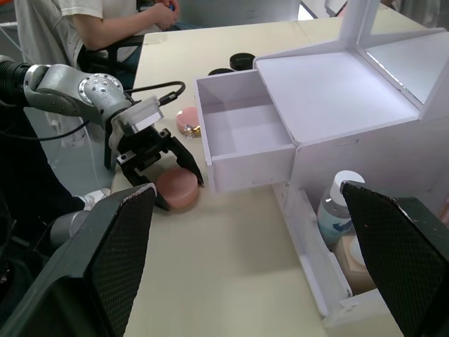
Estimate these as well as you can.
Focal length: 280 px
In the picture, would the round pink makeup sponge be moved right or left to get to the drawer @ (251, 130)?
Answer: right
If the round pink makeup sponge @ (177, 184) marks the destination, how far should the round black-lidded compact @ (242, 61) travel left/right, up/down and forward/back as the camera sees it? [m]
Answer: left by 0.095 m, down by 0.228 m, back by 0.186 m
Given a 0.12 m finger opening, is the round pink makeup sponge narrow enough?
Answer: yep
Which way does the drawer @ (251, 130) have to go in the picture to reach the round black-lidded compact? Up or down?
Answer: up
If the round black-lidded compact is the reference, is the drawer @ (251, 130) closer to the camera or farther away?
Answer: closer
